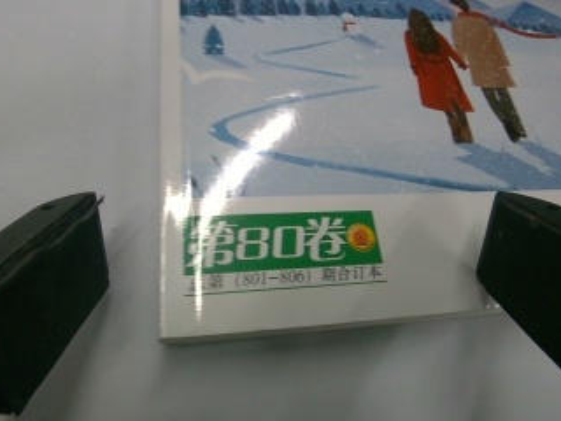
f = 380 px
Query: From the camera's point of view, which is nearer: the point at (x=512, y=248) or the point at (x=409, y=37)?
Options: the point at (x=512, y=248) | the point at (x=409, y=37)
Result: the point at (x=512, y=248)
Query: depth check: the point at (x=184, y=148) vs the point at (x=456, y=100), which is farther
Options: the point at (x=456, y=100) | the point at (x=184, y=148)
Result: the point at (x=456, y=100)
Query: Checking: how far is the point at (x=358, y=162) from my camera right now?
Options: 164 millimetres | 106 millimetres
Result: 106 millimetres
